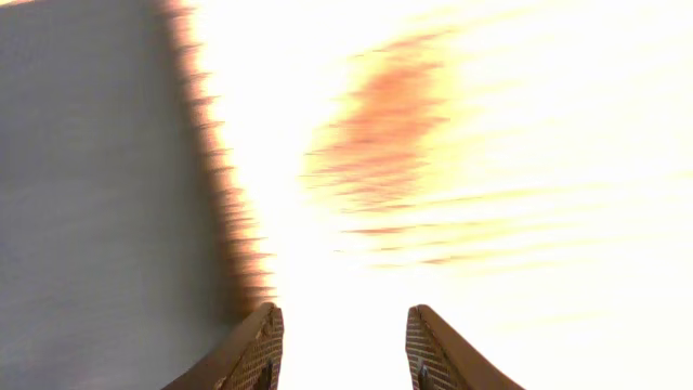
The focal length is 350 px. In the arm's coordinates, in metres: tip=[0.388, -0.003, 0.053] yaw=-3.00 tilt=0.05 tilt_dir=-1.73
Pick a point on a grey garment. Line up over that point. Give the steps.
Grey garment: at (112, 323)
Going straight down, the gripper lands at: (341, 223)
Offset right in the picture ≈ -0.114 m
Offset up in the picture ≈ -0.056 m
Picture right, in the arm's axes = (cos(yaw), sin(yaw)) = (cos(-3.00), sin(-3.00)) = (-0.990, -0.141)
Picture up, in the arm's axes = (-sin(yaw), cos(yaw)) = (0.141, -0.990)
Move = offset right · picture right + offset up · picture up = -0.114 · (-0.990, -0.141) + (-0.056) · (0.141, -0.990) = (0.105, 0.072) m
Target = tip + move = (0.388, -0.003) + (0.105, 0.072) = (0.493, 0.069) m
Length of the move = √(0.105² + 0.072²) = 0.127 m
Lined up before the move (within 0.02 m)? 0.127 ≥ 0.02, so no
